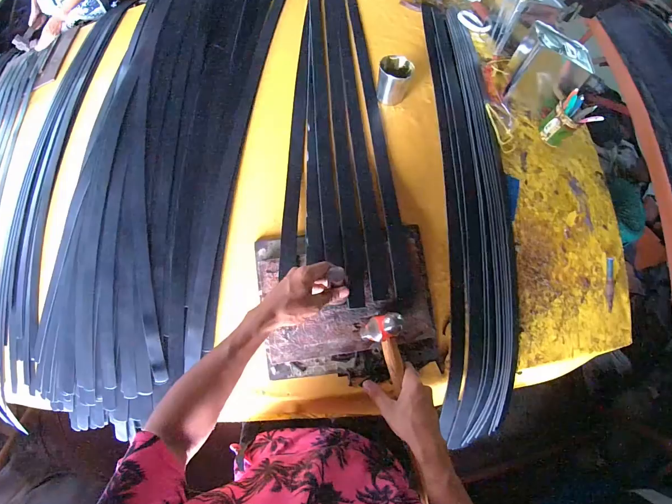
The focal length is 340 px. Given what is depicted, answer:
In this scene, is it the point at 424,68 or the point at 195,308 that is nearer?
the point at 195,308

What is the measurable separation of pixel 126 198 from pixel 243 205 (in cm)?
23.7

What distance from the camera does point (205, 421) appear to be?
1.227ft

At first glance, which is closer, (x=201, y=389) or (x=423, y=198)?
(x=201, y=389)

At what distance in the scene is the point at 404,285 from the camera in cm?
58.7

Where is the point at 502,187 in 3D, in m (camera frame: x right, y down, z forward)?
(0.356, -0.147, 0.668)

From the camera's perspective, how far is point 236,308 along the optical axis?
0.58 metres

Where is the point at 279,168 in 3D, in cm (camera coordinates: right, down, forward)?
(-11.0, -16.5, 65.6)

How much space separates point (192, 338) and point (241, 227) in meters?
0.22

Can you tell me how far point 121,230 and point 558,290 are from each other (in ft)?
2.91

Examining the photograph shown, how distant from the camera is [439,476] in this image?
367mm

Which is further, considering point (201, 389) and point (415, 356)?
point (415, 356)

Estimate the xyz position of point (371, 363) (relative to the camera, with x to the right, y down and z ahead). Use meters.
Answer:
(0.061, 0.191, 0.565)

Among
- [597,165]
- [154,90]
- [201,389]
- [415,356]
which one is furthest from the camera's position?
[597,165]

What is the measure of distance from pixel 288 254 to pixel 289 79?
425 mm

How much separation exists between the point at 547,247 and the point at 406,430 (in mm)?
505

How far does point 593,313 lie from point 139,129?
1.07 meters

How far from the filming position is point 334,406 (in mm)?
578

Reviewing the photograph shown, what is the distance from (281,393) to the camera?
0.56m

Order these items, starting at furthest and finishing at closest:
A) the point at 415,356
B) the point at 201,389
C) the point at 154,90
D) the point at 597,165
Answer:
the point at 597,165 > the point at 154,90 > the point at 415,356 > the point at 201,389

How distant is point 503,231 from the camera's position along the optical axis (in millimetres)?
630

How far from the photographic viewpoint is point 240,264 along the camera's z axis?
1.963 ft

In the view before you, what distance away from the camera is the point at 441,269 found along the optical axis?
62.6 centimetres
